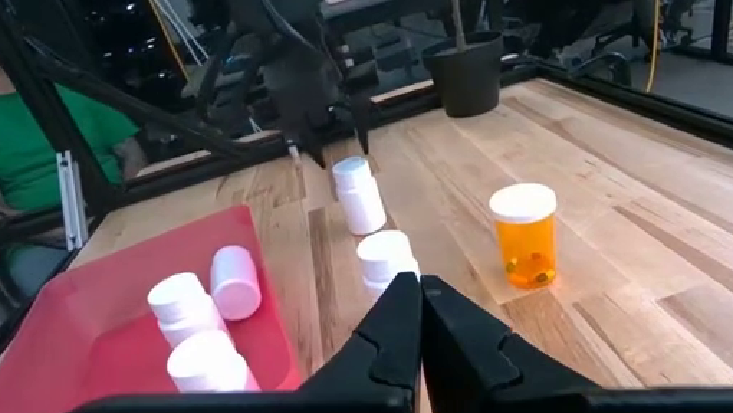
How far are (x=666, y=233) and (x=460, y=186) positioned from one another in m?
0.207

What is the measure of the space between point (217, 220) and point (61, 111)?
389 mm

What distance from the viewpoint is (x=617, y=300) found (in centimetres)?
30.3

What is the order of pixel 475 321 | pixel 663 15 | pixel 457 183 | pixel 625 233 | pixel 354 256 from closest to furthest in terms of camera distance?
pixel 475 321, pixel 625 233, pixel 354 256, pixel 457 183, pixel 663 15

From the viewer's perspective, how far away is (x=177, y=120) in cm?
70.9

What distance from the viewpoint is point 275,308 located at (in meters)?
0.370

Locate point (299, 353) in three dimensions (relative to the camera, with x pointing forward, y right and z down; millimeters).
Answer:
(345, -49, 109)

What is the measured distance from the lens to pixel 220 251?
43.3 cm

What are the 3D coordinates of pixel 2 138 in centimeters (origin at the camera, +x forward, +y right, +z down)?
(126.7, -97.7, -18.1)

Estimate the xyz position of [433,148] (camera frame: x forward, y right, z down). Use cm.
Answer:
(61.8, 9.0, -7.7)

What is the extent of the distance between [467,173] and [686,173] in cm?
21.1

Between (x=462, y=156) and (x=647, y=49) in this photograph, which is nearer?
(x=462, y=156)

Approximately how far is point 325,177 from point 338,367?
1.888 ft

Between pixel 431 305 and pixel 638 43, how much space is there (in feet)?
13.362

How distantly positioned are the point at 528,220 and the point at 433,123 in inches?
16.74

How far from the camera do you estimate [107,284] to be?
1.422 feet

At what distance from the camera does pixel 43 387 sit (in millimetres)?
348

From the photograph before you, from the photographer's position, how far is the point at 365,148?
0.445 metres

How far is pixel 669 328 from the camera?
0.273m

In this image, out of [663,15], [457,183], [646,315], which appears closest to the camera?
[646,315]

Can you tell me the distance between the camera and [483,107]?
678mm

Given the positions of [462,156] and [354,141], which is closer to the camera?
[462,156]
